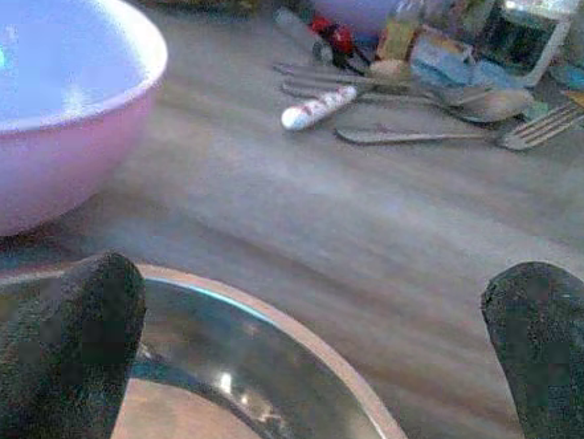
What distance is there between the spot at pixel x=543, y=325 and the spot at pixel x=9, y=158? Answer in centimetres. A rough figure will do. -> 12
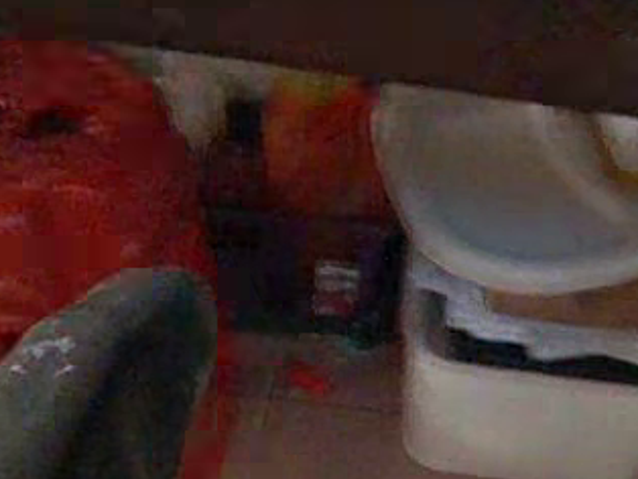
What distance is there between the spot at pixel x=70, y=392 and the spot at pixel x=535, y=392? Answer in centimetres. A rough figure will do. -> 82
